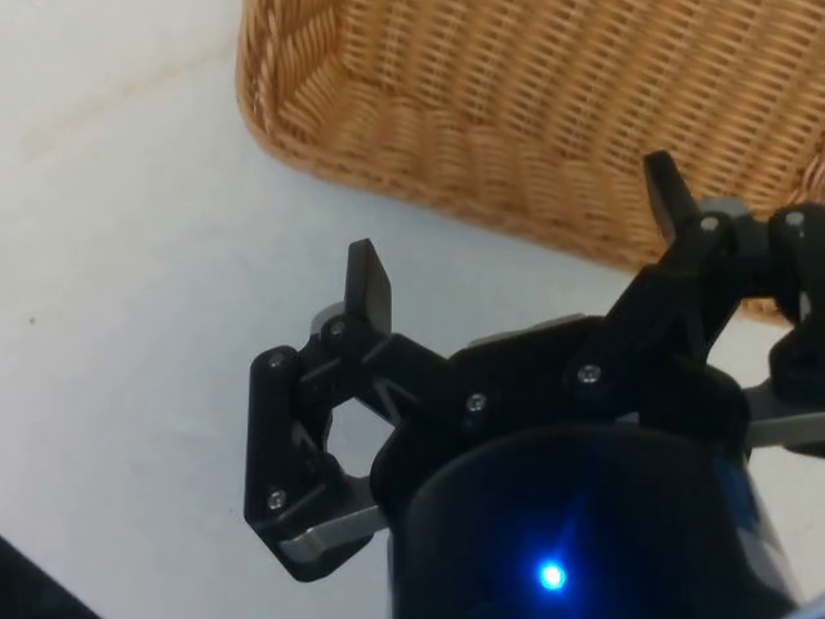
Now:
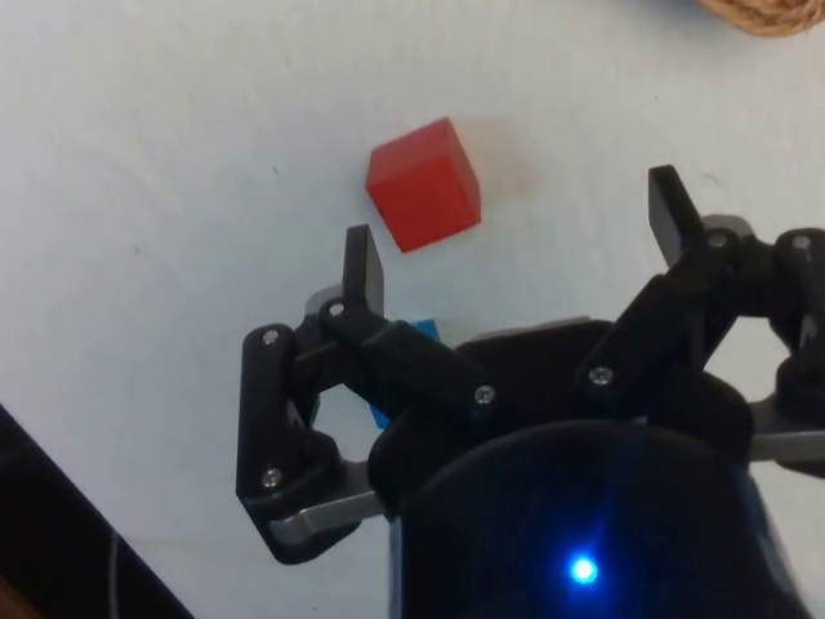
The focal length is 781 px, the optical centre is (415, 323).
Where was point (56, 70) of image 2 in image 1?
[148, 381]
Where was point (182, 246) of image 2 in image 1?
hidden
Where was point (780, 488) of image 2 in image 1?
out of view
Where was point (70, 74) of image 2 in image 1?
[160, 383]
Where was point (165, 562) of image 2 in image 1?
out of view
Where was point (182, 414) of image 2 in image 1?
out of view
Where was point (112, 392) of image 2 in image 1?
out of view
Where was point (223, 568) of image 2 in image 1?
out of view
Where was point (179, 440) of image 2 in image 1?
out of view
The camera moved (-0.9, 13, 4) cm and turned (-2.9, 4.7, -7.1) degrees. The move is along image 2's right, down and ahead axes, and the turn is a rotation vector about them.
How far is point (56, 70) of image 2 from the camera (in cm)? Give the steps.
Same point in image 1: (148, 381)
Lens distortion: small
Without the rotation = (148, 381) rotated by (2.9, -4.7, 7.1) degrees = (72, 304)
Shift in y = 304 − 70 = 234 px
Pixels from centre = 304 − 323 = -19 px
Depth = (focal length × move down − pixels from centre × move ahead) ÷ shift = (781 × 13 − (-19) × 4) ÷ 234 = (10153 − (-76)) ÷ 234 = 10229 ÷ 234 = 43.7 cm
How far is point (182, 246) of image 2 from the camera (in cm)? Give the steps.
Same point in image 1: hidden, so can't triangulate
Depth ≈ 51.0 cm
